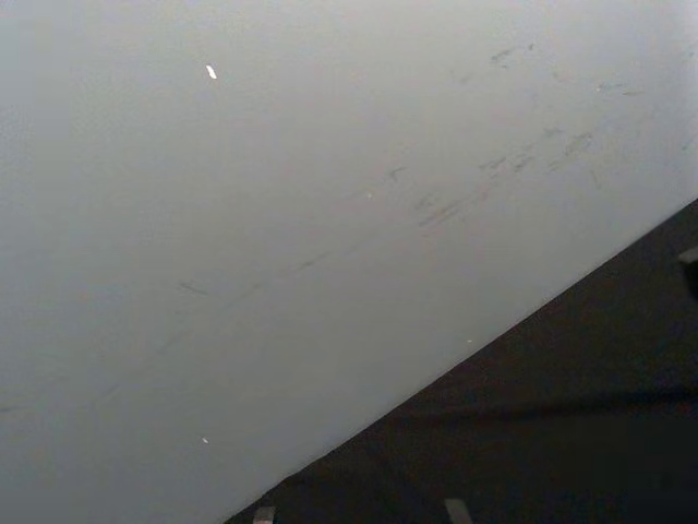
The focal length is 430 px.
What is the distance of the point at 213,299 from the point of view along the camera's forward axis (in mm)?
351

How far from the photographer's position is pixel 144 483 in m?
0.352

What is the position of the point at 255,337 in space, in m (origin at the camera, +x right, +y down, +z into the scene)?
(-0.081, 0.070, 0.367)

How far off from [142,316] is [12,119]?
16.2 centimetres

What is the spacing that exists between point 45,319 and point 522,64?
0.477 m

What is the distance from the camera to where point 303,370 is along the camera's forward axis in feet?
1.267

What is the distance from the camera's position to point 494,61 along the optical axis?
41.7 cm

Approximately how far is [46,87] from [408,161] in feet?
0.935

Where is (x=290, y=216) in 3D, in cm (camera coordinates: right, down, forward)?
(-5.1, -3.3, 36.5)

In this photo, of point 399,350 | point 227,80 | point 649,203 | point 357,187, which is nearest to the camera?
point 227,80

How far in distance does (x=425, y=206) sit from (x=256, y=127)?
0.169 meters

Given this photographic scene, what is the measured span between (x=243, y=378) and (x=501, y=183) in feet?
1.016

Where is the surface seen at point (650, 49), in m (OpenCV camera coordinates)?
(0.344, -0.236, 0.488)

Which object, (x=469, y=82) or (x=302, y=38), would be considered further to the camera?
(x=469, y=82)

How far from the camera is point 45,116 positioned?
297mm

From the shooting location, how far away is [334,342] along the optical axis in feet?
1.288

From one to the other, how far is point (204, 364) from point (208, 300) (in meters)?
0.054

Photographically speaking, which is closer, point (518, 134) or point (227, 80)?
point (227, 80)

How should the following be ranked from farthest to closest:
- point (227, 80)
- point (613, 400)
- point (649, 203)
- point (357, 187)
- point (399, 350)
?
1. point (649, 203)
2. point (399, 350)
3. point (357, 187)
4. point (227, 80)
5. point (613, 400)

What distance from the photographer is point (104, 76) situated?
30.6 cm

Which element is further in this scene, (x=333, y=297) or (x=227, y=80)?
(x=333, y=297)

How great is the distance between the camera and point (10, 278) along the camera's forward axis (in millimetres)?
300

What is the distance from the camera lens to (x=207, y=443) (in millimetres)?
365
